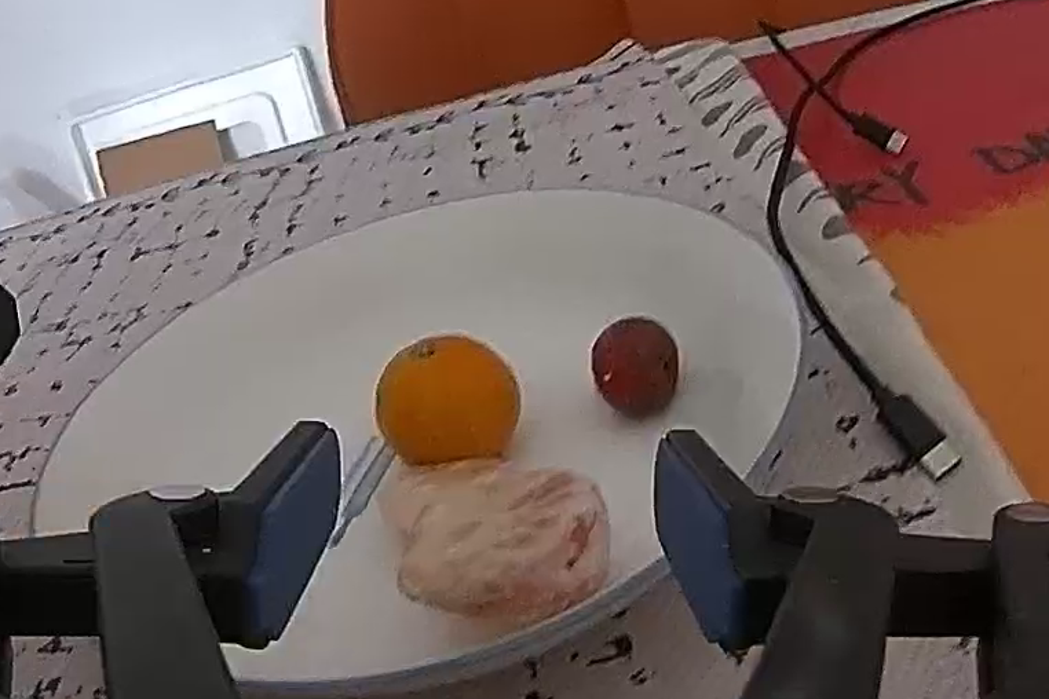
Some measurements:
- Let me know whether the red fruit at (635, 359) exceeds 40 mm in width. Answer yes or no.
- no
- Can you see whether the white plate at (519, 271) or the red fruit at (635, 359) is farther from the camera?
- the white plate
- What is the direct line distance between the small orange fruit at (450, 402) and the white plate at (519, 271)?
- 7.8 cm
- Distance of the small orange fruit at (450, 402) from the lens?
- 26.0 cm
